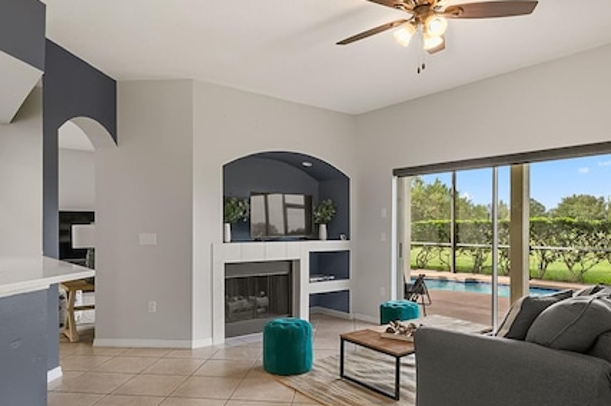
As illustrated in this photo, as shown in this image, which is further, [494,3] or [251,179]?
[251,179]

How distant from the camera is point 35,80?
274cm

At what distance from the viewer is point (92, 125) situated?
423 centimetres

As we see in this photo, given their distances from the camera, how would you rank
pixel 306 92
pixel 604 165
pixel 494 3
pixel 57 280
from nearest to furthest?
1. pixel 57 280
2. pixel 494 3
3. pixel 604 165
4. pixel 306 92

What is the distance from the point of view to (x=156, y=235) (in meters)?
4.48

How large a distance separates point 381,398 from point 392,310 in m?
1.61

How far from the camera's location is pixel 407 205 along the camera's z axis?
5.74 meters

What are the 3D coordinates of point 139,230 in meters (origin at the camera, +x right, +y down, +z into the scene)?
(-1.81, 0.31, 4.48)

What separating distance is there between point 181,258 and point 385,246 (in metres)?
2.75

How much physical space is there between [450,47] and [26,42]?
3318 mm

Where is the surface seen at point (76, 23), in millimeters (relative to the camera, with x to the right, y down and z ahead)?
(-1788, -1384, 3330)

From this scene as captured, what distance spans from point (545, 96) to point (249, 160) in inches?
139

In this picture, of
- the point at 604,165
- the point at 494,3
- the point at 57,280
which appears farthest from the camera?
the point at 604,165

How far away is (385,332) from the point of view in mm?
3418

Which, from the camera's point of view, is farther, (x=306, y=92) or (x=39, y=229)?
(x=306, y=92)

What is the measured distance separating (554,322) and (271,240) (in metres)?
3.91

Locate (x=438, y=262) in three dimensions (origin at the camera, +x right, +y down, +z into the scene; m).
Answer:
(1.68, 0.78, 5.43)

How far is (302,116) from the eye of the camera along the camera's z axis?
5667 mm

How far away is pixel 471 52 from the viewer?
4.07 metres

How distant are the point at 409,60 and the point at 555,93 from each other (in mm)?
1422

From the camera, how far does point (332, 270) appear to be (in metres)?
6.32

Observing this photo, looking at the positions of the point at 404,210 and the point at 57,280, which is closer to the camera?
the point at 57,280

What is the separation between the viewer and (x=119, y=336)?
14.4ft
